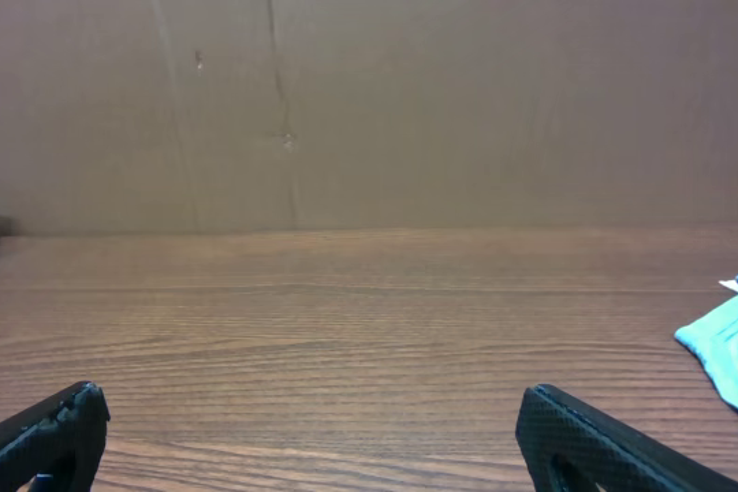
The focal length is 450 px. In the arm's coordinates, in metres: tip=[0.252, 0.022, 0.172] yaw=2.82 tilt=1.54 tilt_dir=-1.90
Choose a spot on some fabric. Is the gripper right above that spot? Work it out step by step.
Fabric: at (718, 336)
Going straight down, the gripper lands: below the picture
Error right in the picture ≈ 0.324 m
Error up in the picture ≈ 0.225 m
Picture right, in the arm's axes = (cos(yaw), sin(yaw)) = (cos(2.82), sin(2.82)) = (-0.949, 0.316)
Picture up, in the arm's axes = (-sin(yaw), cos(yaw)) = (-0.316, -0.949)
Move = error right · picture right + error up · picture up = 0.324 · (-0.949, 0.316) + 0.225 · (-0.316, -0.949) = (-0.379, -0.111) m
Goal = tip + move = (0.252, 0.022) + (-0.379, -0.111) = (-0.127, -0.089) m
Length of the move = √((-0.379)² + (-0.111)²) = 0.395 m
Lined up (within 0.02 m)? 0.395 ≥ 0.02, so no
